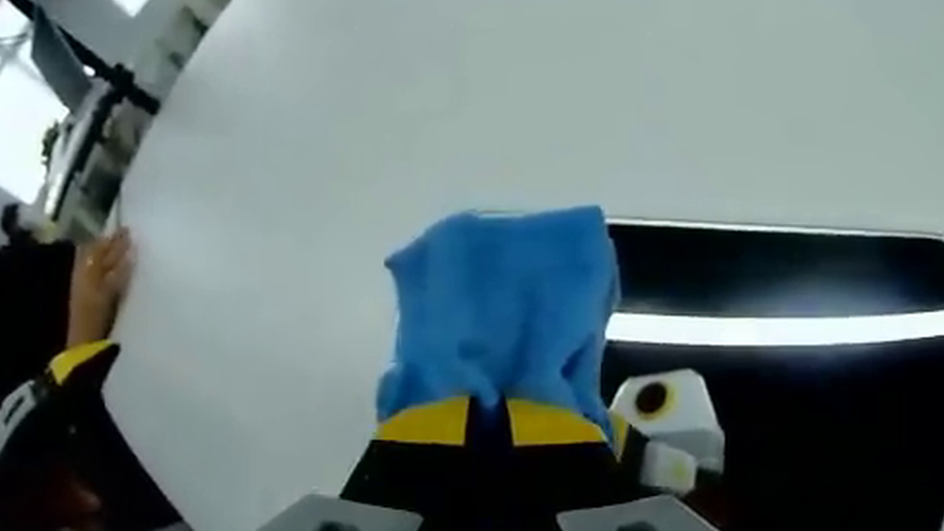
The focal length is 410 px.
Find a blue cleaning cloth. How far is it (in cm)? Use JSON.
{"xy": [508, 299], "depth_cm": 11.2}
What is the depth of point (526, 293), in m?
0.112
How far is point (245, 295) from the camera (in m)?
0.226
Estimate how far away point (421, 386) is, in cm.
11.0
